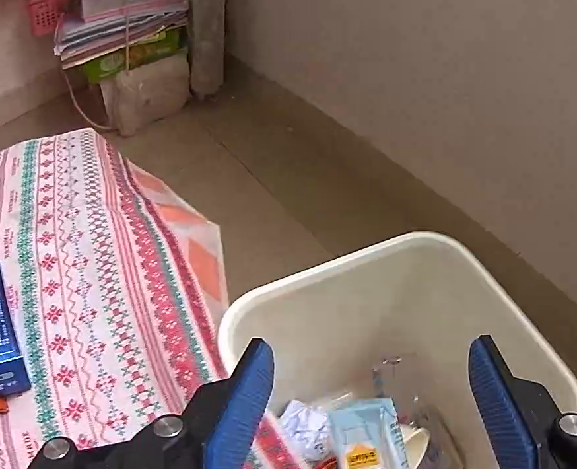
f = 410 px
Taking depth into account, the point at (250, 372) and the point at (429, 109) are fifty-nine centimetres apart.
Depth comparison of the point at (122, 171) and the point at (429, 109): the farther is the point at (429, 109).
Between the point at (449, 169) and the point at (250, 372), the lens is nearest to the point at (250, 372).
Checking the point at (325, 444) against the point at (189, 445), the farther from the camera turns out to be the point at (325, 444).
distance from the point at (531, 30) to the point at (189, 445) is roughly fifty-four centimetres
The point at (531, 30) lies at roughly thirty-nine centimetres from the camera.
